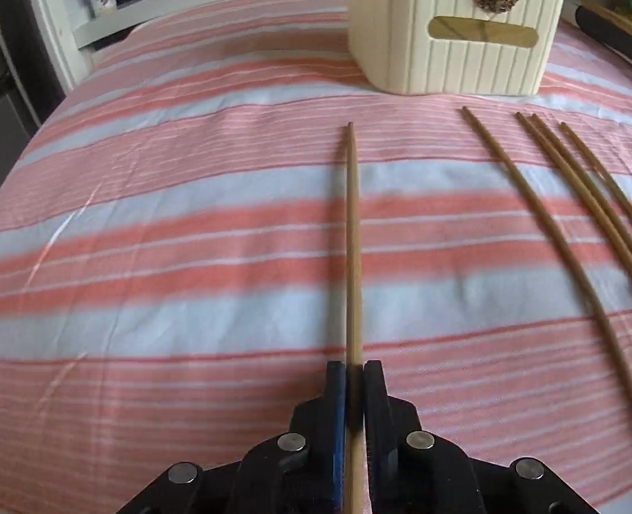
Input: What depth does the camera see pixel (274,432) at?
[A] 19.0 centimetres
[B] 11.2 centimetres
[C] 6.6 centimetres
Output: B
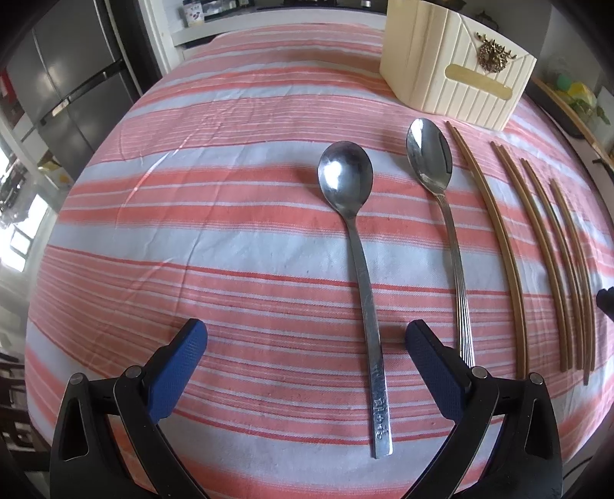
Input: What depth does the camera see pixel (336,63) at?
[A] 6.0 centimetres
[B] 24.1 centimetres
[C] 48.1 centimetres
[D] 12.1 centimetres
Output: B
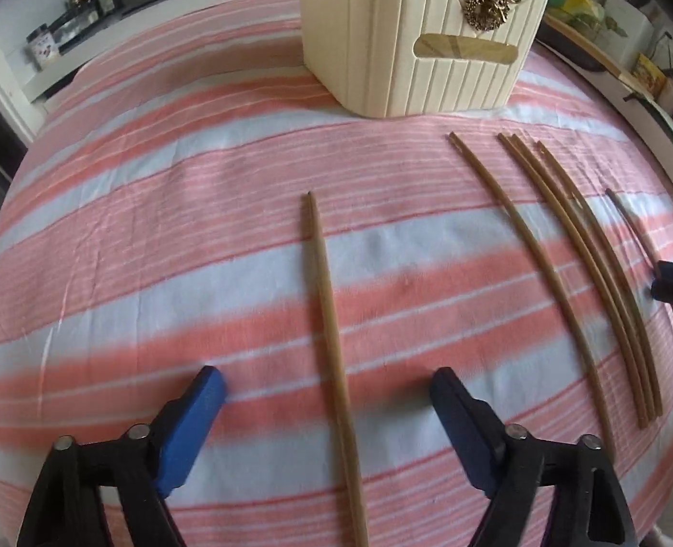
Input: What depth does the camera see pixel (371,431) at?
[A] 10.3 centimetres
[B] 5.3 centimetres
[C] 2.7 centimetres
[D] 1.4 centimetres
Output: A
